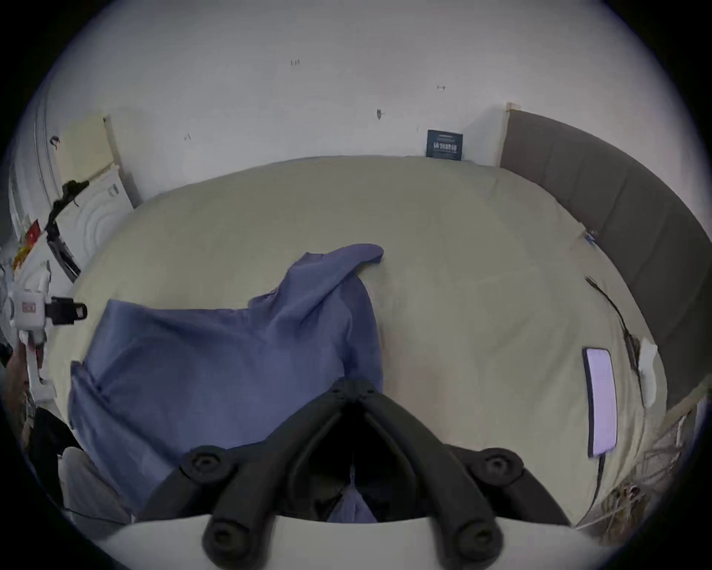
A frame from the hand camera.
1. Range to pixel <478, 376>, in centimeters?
19 cm
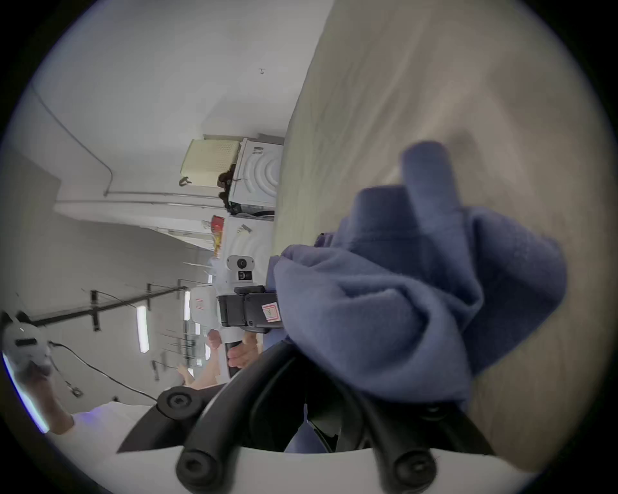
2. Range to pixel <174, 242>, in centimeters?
294 cm
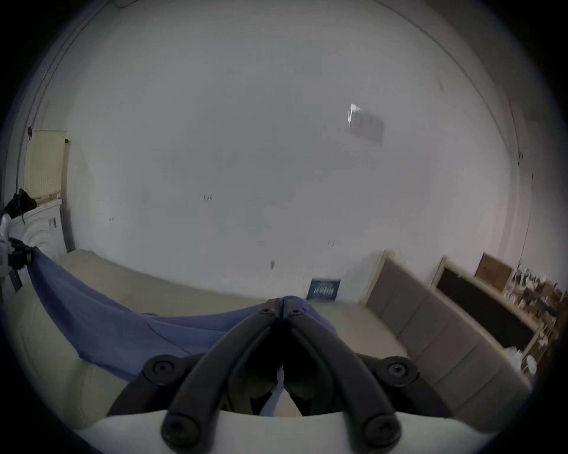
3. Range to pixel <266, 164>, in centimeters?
68 cm
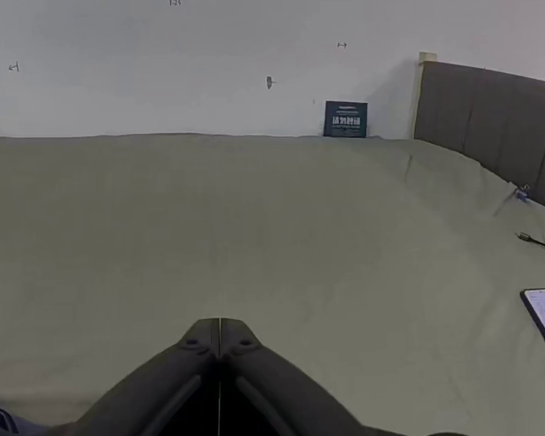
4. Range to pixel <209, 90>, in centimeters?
112 cm
